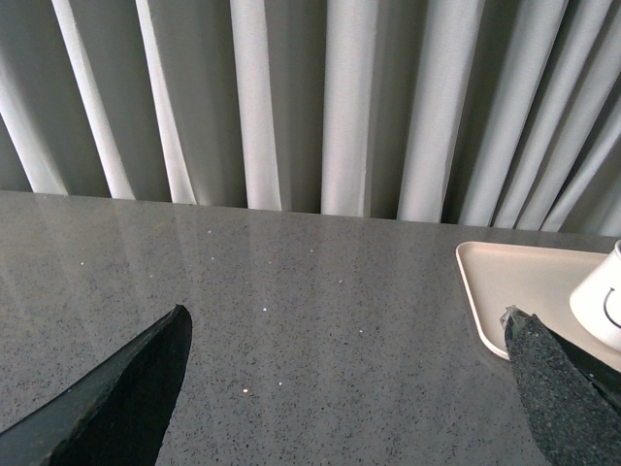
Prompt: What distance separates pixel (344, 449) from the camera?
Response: 31.8 cm

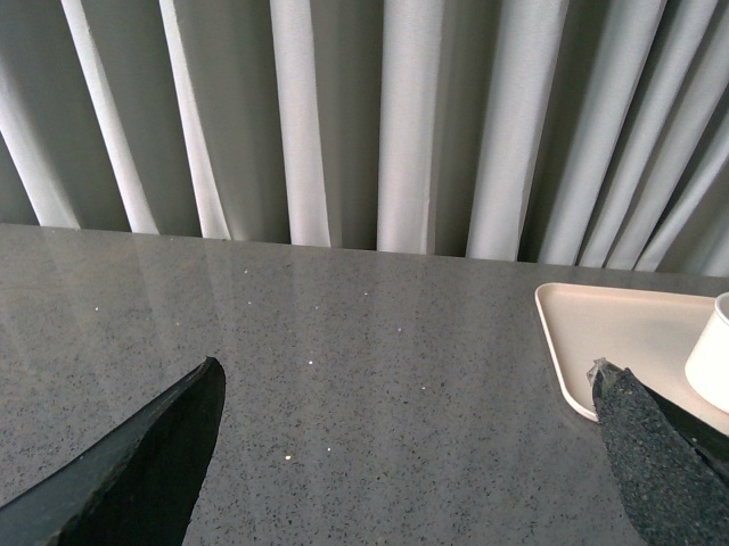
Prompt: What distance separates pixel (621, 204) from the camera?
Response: 57.4 cm

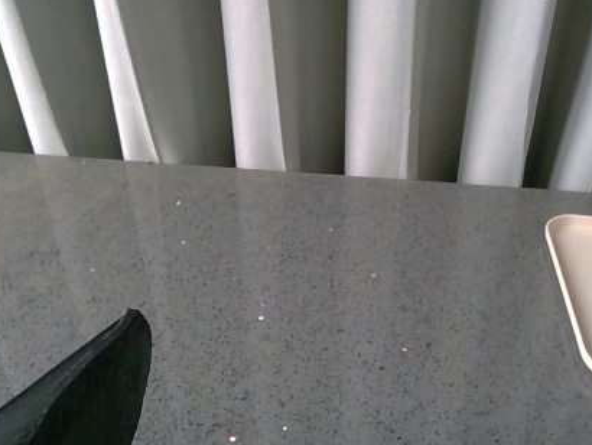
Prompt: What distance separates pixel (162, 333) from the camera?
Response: 45.2 cm

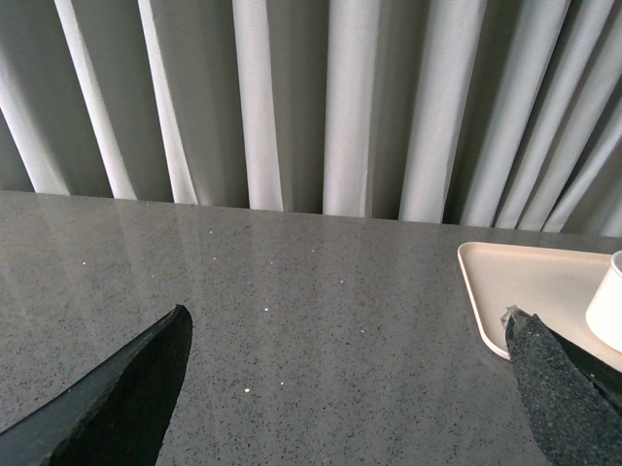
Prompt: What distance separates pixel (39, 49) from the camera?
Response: 60.8 cm

